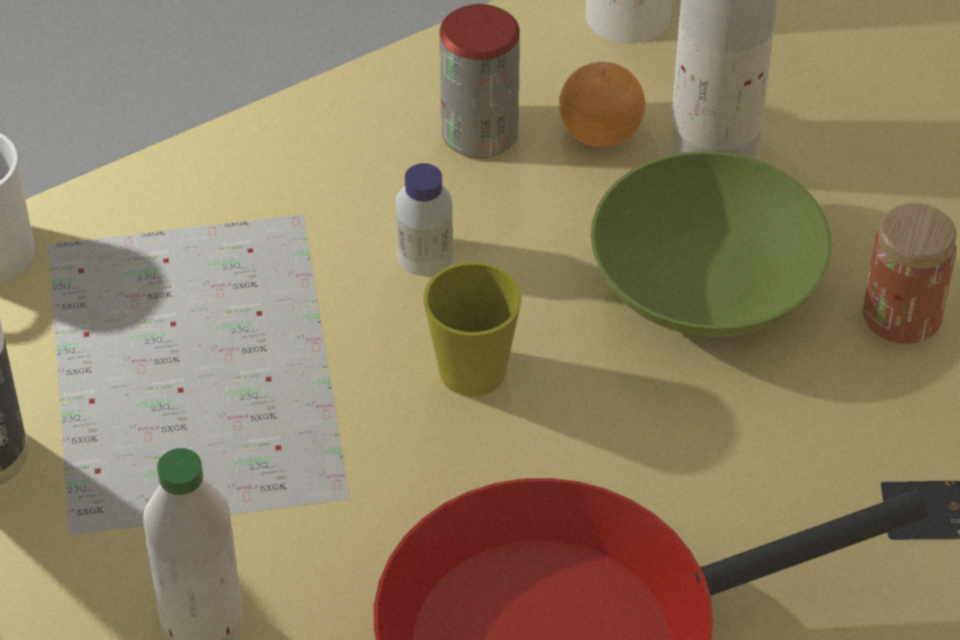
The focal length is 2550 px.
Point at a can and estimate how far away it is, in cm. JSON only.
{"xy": [479, 80], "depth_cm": 208.1}
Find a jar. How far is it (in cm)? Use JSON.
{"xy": [910, 273], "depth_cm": 195.4}
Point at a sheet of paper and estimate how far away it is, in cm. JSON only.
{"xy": [193, 368], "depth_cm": 200.4}
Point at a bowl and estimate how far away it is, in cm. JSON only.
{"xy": [710, 243], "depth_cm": 208.6}
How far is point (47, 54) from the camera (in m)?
3.312
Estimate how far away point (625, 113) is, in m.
2.120
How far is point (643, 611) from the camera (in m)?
1.850
